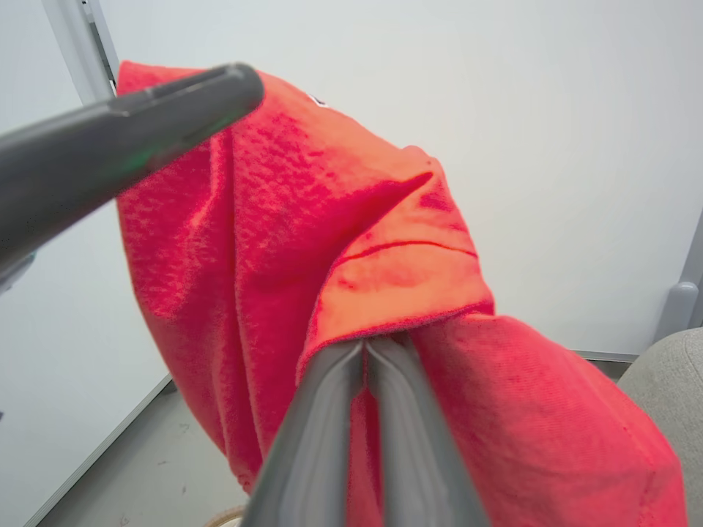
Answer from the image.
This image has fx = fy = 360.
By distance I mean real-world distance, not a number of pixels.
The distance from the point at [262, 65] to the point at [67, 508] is 32.0 inches.
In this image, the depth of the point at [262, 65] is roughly 22.2 inches.
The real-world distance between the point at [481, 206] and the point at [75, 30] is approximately 27.3 inches.
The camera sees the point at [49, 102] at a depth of 19.9 inches.
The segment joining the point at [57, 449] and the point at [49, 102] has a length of 20.6 inches.
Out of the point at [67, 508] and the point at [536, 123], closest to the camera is the point at [536, 123].
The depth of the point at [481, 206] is 22.9 inches.
